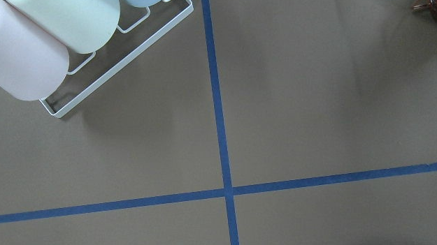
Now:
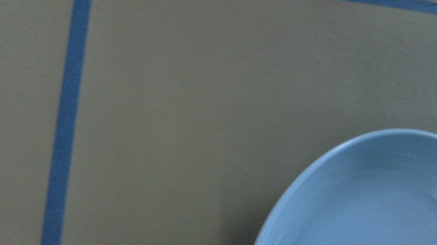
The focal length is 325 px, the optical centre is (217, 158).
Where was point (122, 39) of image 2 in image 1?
[255, 229]
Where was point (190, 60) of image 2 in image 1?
[291, 233]
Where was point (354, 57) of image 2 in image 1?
[383, 211]
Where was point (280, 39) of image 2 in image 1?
[337, 210]
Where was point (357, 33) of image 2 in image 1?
[383, 196]
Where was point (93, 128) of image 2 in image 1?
out of view
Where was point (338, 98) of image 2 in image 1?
[377, 237]
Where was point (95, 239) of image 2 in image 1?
out of view
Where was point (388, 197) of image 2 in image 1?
out of view
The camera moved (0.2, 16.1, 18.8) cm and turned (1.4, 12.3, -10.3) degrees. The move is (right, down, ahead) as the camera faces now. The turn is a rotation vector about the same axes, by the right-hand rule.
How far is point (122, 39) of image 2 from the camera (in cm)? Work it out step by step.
Same point in image 1: (255, 229)
Lens distortion: small
Without the rotation = (255, 229) rotated by (-1.4, -12.3, 10.3) degrees = (171, 237)
Disparity in y = 237 - 39 = 198 px
Pixels from centre = 237 - 158 = 79 px
Depth = (focal length * move down - pixels from centre * move ahead) / disparity = (325 * 16.1 - 79 * 18.8) / 198 = (5232.5 - 1485.2) / 198 = 3747.3 / 198 = 18.9 cm
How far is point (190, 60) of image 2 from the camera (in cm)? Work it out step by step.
Same point in image 1: (291, 233)
Lens distortion: small
Without the rotation = (291, 233) rotated by (-1.4, -12.3, 10.3) degrees = (206, 245)
Disparity in y = 245 - 60 = 185 px
Pixels from centre = 245 - 158 = 87 px
Depth = (focal length * move down - pixels from centre * move ahead) / disparity = (325 * 16.1 - 87 * 18.8) / 185 = (5232.5 - 1635.6) / 185 = 3596.9 / 185 = 19.4 cm
